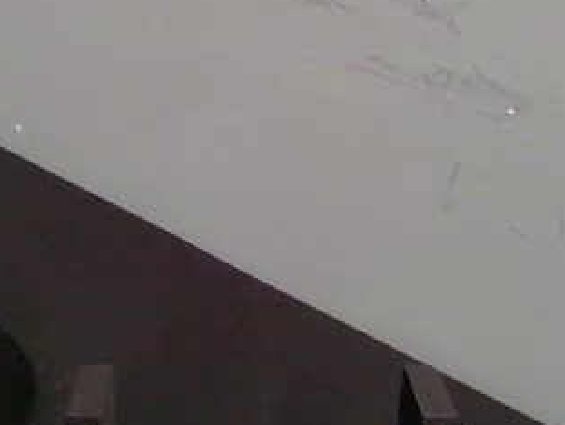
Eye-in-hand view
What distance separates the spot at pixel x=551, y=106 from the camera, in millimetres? approximately 380 millimetres
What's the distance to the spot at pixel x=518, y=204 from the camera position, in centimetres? approximately 40.3 centimetres
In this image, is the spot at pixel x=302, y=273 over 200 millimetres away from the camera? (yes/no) yes
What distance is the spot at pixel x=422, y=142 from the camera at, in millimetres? approximately 401 millimetres
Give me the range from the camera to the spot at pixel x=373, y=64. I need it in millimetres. approximately 390 millimetres
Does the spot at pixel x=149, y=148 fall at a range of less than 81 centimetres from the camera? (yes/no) yes
